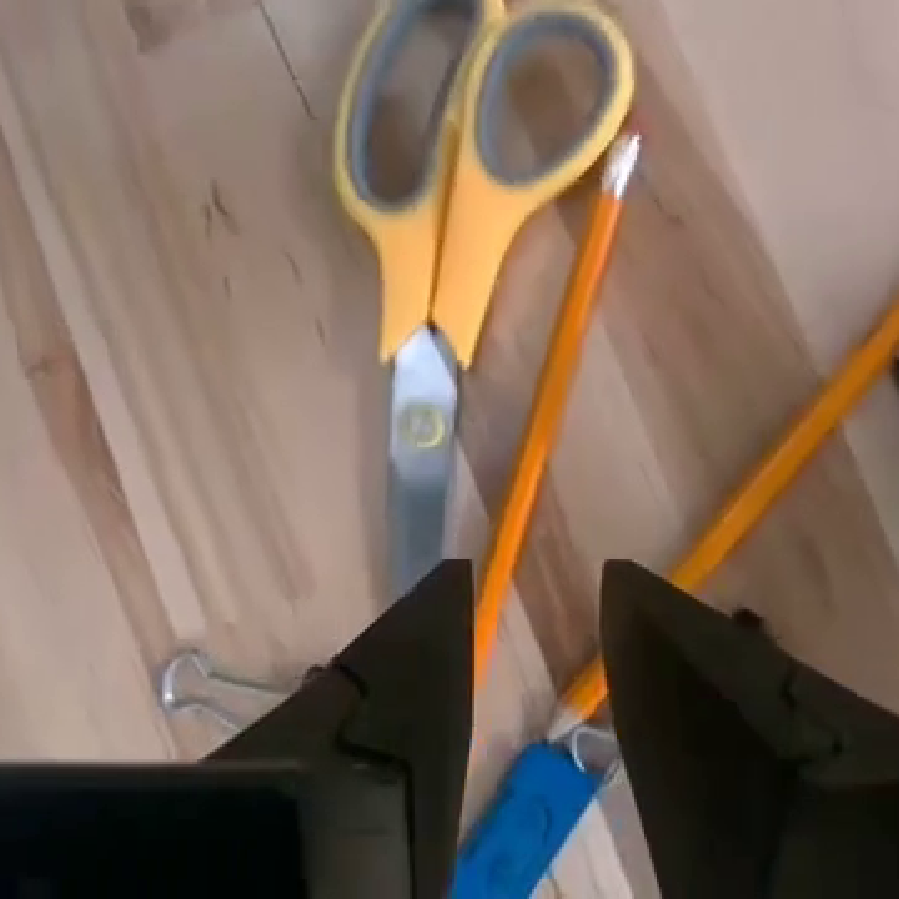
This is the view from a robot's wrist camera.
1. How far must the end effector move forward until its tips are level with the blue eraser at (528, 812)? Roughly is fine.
5 centimeters
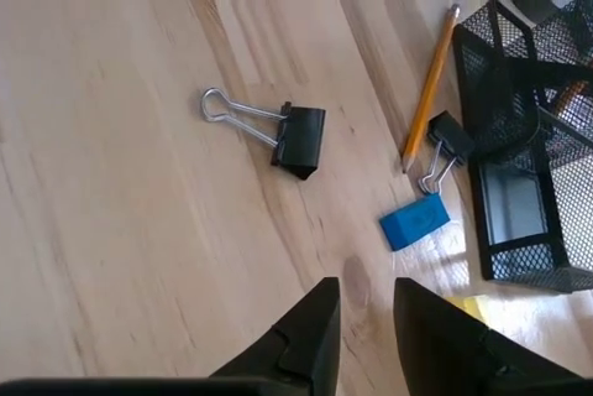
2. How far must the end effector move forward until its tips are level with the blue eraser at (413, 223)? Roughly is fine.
11 centimeters
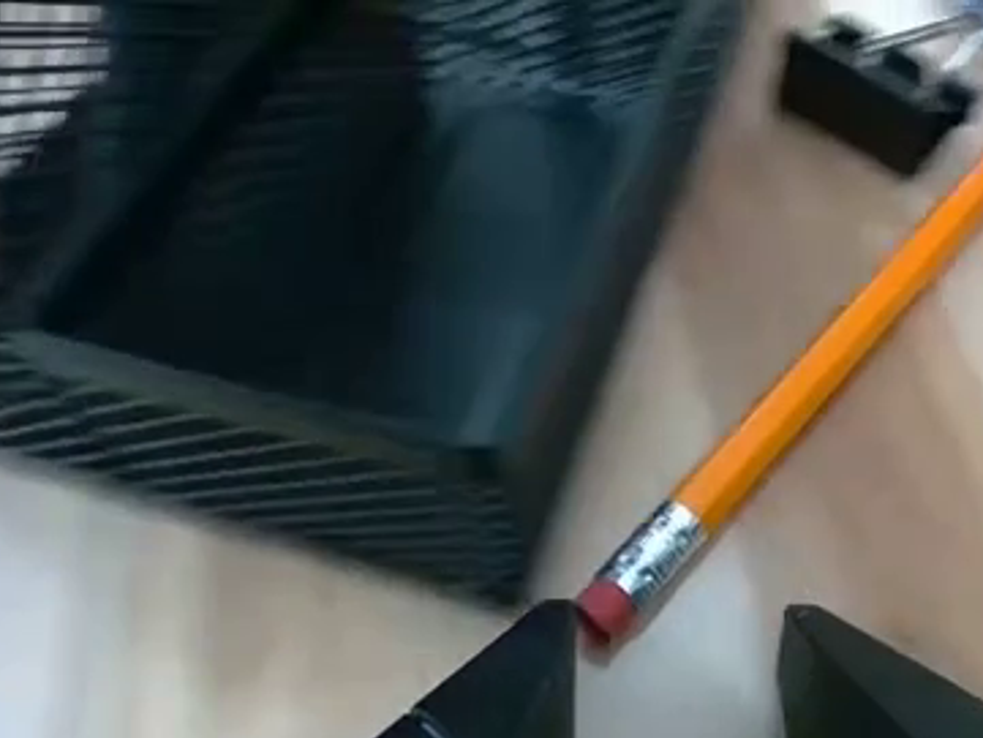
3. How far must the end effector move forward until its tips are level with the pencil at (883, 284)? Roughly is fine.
4 centimeters
